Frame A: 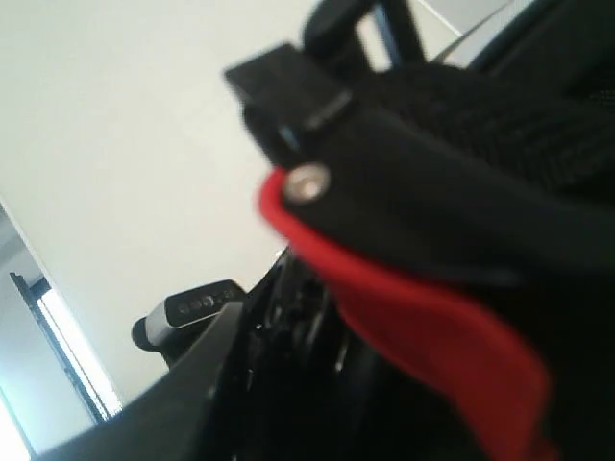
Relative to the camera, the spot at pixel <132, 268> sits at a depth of 0.801m.
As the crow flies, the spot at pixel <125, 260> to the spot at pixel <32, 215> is 0.249m.
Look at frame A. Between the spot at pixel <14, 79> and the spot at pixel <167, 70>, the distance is 0.369m.
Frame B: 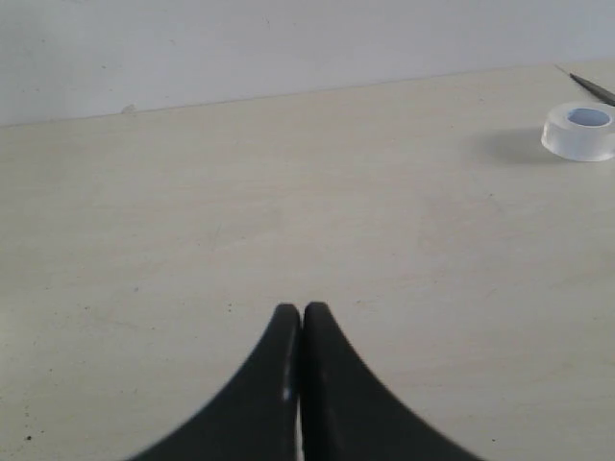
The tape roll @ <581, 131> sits 0.475m from the camera.
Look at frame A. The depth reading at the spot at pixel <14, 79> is 0.963m.
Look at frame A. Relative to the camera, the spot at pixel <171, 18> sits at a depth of 0.848m.
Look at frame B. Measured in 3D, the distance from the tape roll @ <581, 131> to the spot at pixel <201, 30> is 0.472m.
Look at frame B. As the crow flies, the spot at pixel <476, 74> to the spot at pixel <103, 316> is 0.600m.
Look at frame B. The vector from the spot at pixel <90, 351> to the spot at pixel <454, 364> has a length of 0.247m.
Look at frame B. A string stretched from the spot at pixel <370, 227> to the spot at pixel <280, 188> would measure 0.115m.
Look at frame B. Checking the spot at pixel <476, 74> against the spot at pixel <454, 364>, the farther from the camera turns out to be the spot at pixel <476, 74>.
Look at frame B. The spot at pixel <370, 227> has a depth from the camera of 0.422m.
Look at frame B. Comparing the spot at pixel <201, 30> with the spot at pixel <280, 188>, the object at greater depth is the spot at pixel <201, 30>.
